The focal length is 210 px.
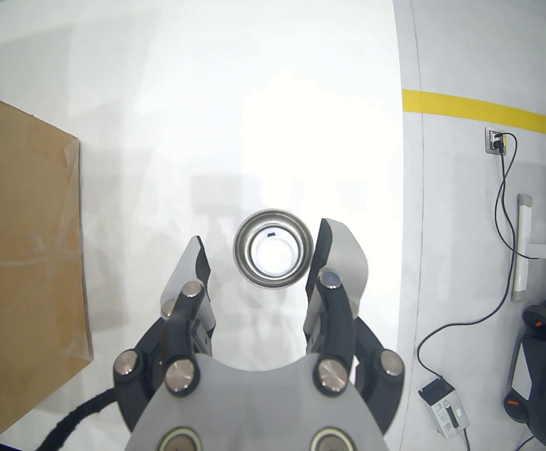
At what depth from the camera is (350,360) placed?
6.2 cm

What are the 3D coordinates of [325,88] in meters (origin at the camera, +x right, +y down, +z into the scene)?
(0.061, -0.140, 0.194)

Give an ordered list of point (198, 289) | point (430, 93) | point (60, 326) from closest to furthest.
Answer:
point (198, 289) → point (60, 326) → point (430, 93)

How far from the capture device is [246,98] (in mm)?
195

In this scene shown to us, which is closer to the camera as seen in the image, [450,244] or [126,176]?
[126,176]

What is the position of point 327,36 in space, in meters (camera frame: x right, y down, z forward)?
(0.066, -0.196, 0.191)

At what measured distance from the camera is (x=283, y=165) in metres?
0.20

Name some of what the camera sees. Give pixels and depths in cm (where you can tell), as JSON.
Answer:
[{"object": "box", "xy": [38, 213], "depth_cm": 15.8}, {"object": "table", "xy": [255, 106], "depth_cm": 19.5}, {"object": "steel ring", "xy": [243, 253]}]

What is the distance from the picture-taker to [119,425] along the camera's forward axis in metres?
0.21

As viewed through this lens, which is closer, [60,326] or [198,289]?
[198,289]

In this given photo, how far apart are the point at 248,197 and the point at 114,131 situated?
149 mm

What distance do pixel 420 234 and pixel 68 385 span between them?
102.8cm

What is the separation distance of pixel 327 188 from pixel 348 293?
0.13 meters

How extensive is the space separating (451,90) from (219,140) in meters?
1.17

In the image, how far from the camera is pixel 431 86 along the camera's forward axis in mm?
790

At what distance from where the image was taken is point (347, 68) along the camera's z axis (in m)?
0.19

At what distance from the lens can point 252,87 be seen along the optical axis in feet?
0.64

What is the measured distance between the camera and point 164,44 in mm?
192
